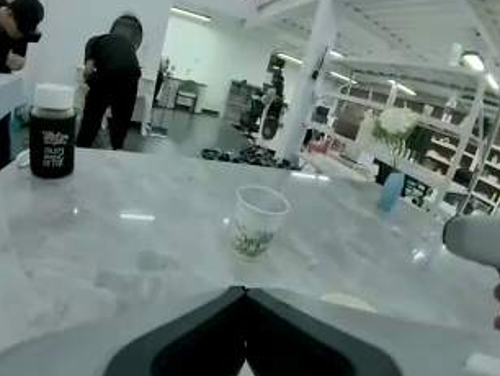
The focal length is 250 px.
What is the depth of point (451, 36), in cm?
270.7
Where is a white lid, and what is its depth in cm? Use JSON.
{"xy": [53, 95], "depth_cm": 33.6}
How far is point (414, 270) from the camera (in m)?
0.400
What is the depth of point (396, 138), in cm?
61.9
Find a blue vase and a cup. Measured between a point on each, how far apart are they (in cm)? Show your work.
Blue vase: pixel (394, 187), depth ≈ 65.3 cm
Cup: pixel (258, 213), depth ≈ 30.0 cm
Difference in the image plane ≈ 41.4 cm
Depth difference = 65.3 - 30.0 = 35.3 cm
Straight-line distance = √(difference in the image plane² + depth difference²) = √(41.4² + 35.3²) = 54.4 cm
